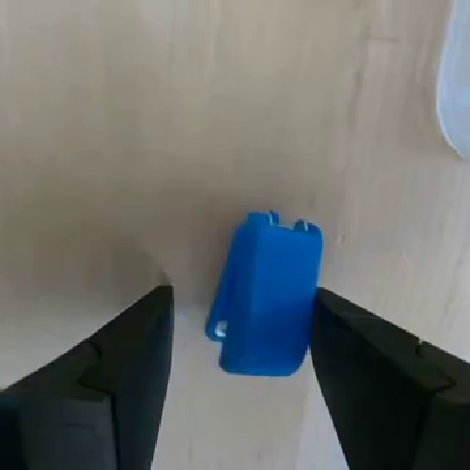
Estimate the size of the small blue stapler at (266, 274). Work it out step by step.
Actual size: about 3.9 cm
Endpoints: (252, 373), (275, 211)
Size in the image = sqrt((275 - 252)^2 + (373 - 211)^2) = 164 px
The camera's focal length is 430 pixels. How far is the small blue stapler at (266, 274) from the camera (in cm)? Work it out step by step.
Depth = focal length * actual size / size in the image = 430 * 3.9 / 164 = 10.2 cm
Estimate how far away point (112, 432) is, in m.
0.058
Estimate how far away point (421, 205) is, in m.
0.121
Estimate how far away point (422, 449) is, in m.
0.060
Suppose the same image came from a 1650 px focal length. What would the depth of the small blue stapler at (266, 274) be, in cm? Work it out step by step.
Depth = focal length * actual size / size in the image = 1650 * 3.9 / 164 = 39.2 cm
